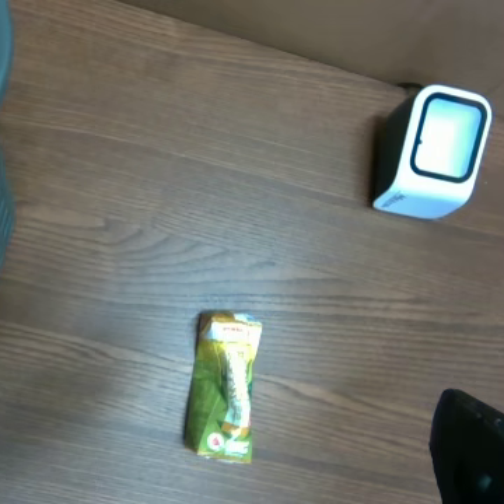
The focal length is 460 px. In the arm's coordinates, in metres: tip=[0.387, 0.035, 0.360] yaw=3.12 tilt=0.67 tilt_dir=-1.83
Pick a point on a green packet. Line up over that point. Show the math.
Green packet: at (217, 426)
Spot straight below the gripper: (117, 358)
Error right in the picture: about 0.091 m
Error up in the picture: about -0.060 m
Picture right, in the arm's axes = (cos(yaw), sin(yaw)) = (cos(3.12), sin(3.12)) = (-1.000, 0.022)
Picture up, in the arm's axes = (-sin(yaw), cos(yaw)) = (-0.022, -1.000)
Move = error right * picture right + error up * picture up = 0.091 * (-1.000, 0.022) + (-0.060) * (-0.022, -1.000) = (-0.090, 0.062) m
Goal = tip + move = (0.387, 0.035) + (-0.090, 0.062) = (0.297, 0.097) m
Distance to move = sqrt((-0.090)^2 + 0.062^2) = 0.109 m
Lined up to begin with (within 0.02 m)? 0.109 >= 0.02, so no
